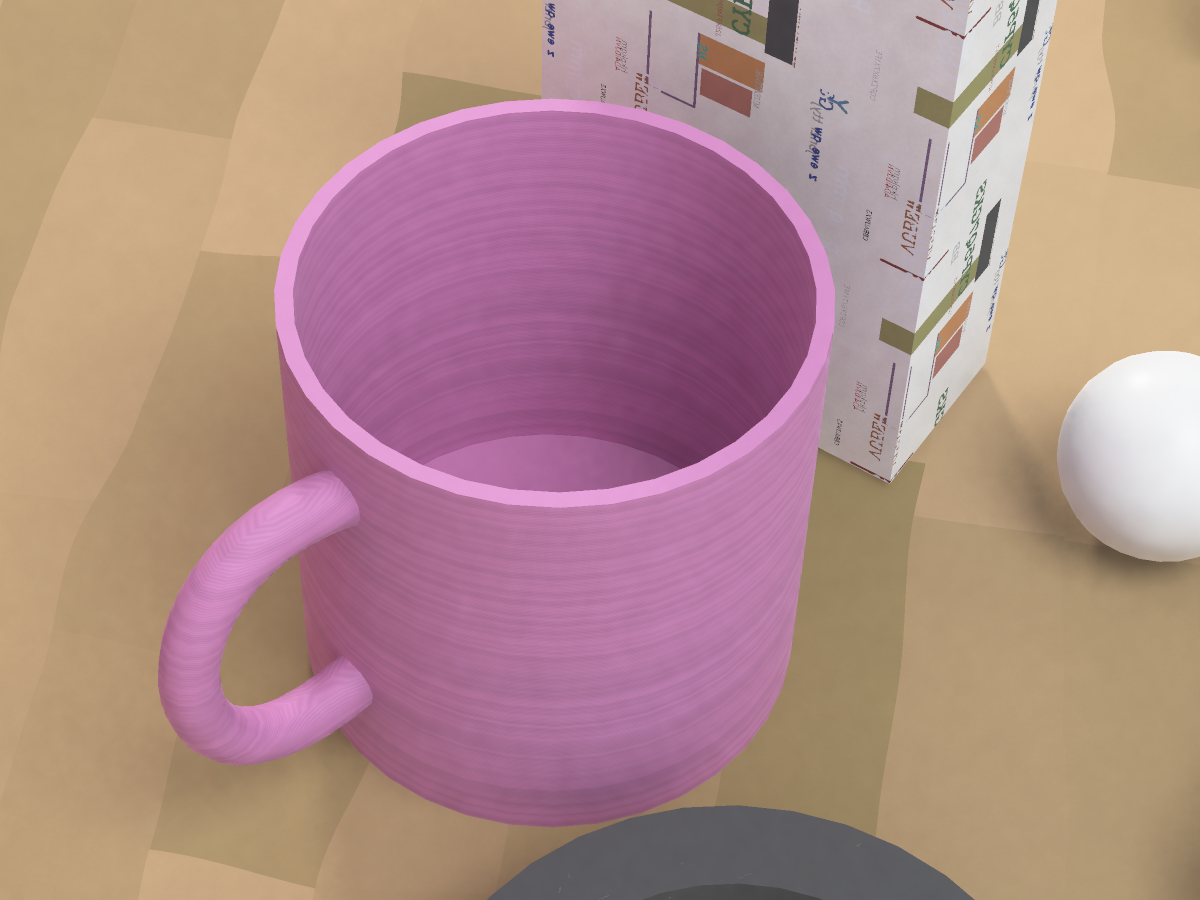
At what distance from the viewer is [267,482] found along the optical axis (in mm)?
528

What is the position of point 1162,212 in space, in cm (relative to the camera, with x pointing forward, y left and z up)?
(58.2, -12.1, 5.1)

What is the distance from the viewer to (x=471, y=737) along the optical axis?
0.461 meters

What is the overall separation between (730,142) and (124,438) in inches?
5.34

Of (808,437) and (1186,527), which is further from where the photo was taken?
(1186,527)

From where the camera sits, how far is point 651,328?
50.3 cm

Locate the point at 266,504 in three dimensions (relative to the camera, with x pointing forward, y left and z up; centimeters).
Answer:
(42.3, 5.2, -0.9)

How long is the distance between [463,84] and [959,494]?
0.153m

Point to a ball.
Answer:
(1137,456)

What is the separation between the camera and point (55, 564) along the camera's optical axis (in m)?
0.514

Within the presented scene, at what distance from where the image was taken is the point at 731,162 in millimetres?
459

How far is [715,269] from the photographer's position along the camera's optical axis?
481 millimetres

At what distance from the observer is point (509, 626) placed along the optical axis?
0.434m

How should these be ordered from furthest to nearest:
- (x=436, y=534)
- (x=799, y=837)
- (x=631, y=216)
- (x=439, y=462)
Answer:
(x=439, y=462), (x=631, y=216), (x=799, y=837), (x=436, y=534)

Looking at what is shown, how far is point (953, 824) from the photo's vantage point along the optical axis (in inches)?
18.94

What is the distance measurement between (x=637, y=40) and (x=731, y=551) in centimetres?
10.6

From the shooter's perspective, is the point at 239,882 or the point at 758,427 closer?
the point at 758,427

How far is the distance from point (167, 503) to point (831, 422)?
0.426 ft
